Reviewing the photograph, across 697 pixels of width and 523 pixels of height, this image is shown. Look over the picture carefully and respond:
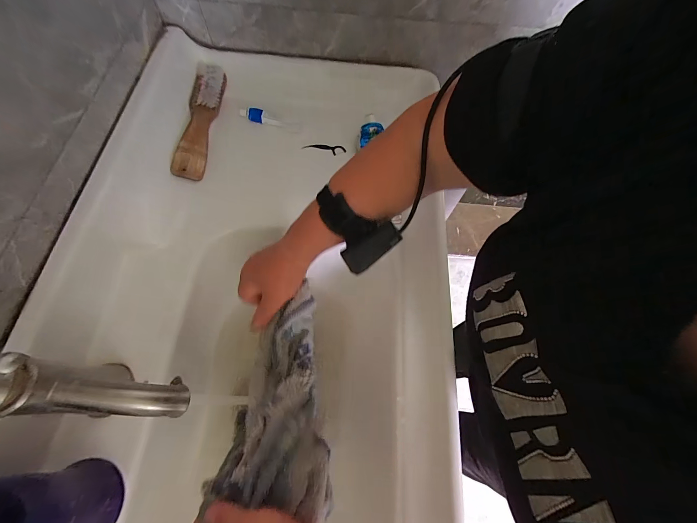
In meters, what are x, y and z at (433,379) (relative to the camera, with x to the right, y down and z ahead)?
(0.137, 0.190, 0.493)

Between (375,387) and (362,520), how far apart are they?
0.545ft

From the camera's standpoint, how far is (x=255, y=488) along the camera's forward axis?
0.872ft

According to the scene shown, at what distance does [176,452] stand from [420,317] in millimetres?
388

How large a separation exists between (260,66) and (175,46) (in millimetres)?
131

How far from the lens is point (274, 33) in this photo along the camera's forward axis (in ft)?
1.590

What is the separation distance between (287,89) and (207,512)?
57.5 centimetres

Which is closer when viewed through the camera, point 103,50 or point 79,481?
point 79,481

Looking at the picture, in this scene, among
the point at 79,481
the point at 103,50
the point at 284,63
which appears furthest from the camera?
the point at 284,63

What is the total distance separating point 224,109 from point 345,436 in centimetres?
55.4

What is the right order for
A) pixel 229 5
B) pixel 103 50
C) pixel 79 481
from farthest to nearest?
pixel 229 5
pixel 103 50
pixel 79 481

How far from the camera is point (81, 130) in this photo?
35.4 cm

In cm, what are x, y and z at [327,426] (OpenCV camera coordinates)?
(-3.1, 24.1, 45.0)

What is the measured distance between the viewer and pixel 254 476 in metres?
0.275

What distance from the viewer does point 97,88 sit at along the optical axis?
14.49 inches

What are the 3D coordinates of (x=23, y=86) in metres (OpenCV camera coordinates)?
(-0.315, -0.170, 0.298)

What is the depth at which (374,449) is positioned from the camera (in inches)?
17.30

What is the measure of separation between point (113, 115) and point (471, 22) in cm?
53.7

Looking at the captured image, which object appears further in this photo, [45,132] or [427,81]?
[427,81]

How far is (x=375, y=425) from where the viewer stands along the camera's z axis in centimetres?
46.0

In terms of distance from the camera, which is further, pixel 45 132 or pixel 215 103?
pixel 215 103

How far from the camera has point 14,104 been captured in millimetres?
291

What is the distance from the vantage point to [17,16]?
0.931ft
